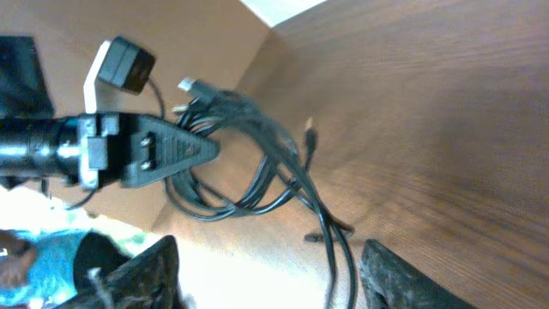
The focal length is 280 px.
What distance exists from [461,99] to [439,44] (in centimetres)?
10.0

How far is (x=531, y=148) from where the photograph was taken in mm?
211

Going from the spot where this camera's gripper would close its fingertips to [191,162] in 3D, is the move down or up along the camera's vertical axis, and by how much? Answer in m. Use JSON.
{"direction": "up", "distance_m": 0.026}

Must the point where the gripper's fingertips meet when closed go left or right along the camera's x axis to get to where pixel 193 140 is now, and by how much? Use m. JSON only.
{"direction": "left", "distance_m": 0.072}

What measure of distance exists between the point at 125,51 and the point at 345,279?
29.0 cm

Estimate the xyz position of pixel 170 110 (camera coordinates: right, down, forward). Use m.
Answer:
(-0.309, -0.131, 0.844)

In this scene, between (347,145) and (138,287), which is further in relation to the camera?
(347,145)

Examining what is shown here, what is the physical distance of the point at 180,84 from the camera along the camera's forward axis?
846 millimetres

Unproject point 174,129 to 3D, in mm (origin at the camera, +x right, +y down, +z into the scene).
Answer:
(-87, -21, 247)

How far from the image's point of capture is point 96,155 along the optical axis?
0.719 ft

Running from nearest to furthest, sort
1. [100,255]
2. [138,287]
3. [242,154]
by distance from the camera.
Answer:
1. [138,287]
2. [242,154]
3. [100,255]

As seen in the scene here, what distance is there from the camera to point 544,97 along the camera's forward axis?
0.221 m

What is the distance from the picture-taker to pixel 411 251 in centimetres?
24.1

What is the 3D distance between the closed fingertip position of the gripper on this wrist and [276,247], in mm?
302

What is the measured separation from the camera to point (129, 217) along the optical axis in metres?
0.852

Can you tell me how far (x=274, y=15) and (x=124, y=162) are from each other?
803 millimetres

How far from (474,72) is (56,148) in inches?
15.69

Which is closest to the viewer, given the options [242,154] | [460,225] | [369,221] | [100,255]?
[460,225]

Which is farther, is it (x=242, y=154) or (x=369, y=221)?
(x=242, y=154)

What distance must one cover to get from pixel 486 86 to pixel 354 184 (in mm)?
161

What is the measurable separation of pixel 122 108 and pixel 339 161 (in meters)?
0.260

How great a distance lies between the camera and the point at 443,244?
0.735ft

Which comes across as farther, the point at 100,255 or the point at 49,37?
the point at 100,255

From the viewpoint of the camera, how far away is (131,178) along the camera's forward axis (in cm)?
24.3

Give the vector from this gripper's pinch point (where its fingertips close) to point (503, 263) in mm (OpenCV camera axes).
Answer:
(160, 41, 95)

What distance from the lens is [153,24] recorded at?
0.786m

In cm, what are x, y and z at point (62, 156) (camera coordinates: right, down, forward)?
(-17.9, 0.3, 23.5)
